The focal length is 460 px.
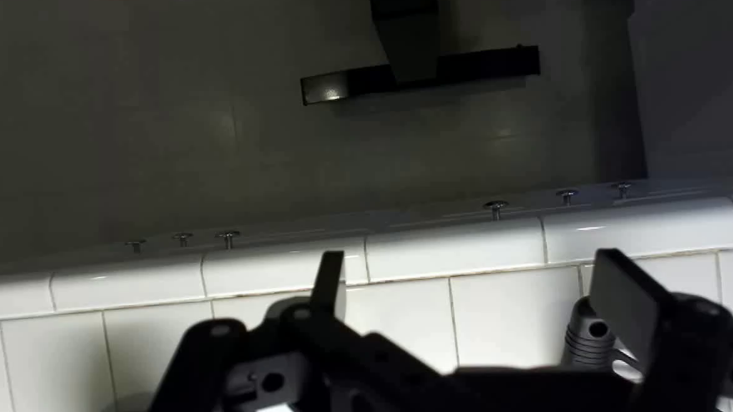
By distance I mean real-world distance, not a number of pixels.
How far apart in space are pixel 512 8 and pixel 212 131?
34.92 inches

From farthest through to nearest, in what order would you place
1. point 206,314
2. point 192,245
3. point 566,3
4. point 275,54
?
point 275,54
point 566,3
point 192,245
point 206,314

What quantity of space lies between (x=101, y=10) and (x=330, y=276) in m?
1.580

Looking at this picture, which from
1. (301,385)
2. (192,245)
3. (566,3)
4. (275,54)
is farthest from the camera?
(275,54)

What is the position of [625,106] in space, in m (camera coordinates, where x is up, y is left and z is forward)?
(0.255, -0.661, 1.157)

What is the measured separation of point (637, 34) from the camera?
3.584ft

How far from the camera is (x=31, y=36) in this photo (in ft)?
4.667

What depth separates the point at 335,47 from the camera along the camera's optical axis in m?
1.274

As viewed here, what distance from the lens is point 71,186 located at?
1425mm

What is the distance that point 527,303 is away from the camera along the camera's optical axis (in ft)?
1.288

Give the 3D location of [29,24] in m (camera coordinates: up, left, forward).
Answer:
(0.541, 1.005, 1.422)

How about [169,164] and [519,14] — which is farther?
[169,164]

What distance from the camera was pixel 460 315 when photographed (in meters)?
0.402

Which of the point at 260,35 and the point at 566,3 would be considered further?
the point at 260,35

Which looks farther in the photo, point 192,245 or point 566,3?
point 566,3

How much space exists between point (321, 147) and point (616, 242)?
3.254ft

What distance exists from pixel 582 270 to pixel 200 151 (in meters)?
1.190

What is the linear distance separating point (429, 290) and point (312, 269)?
0.107m

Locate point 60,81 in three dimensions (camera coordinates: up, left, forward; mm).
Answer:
(371, 910, 1413)

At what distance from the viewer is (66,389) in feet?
1.540

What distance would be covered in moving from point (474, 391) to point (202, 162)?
137.0 centimetres

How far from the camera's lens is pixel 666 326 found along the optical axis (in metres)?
0.103

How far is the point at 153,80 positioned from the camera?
136.6 cm
